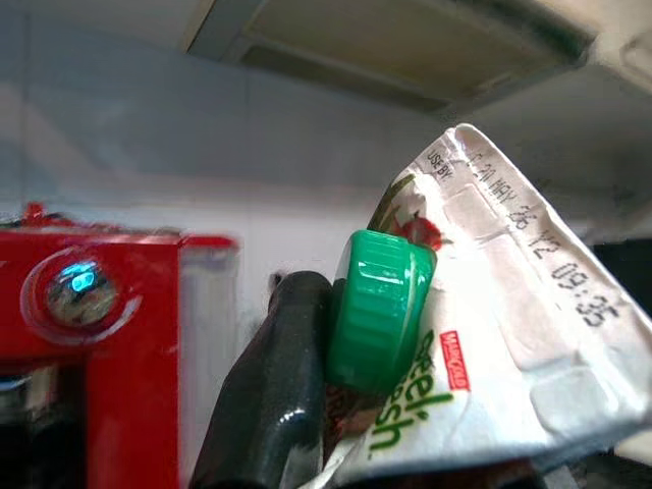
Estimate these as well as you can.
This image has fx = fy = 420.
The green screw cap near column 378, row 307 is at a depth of 2.6 inches.
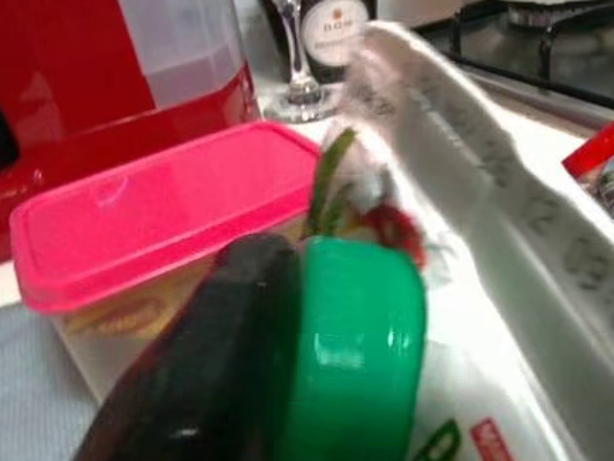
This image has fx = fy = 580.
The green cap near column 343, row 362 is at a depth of 2.9 inches.
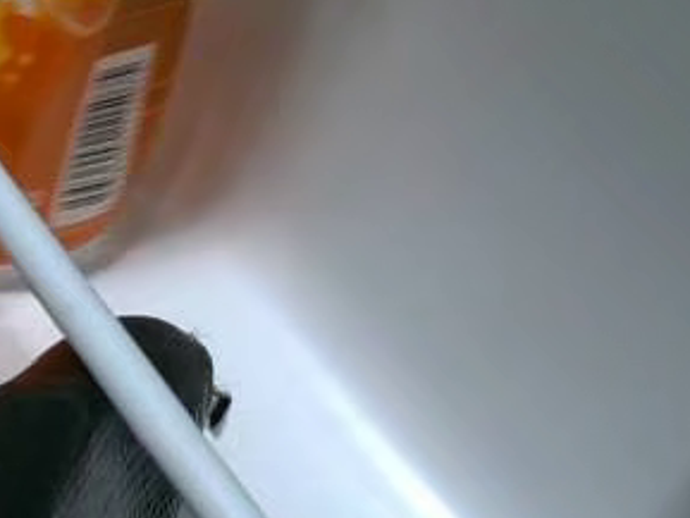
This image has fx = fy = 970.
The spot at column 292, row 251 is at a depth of 6.0 inches.
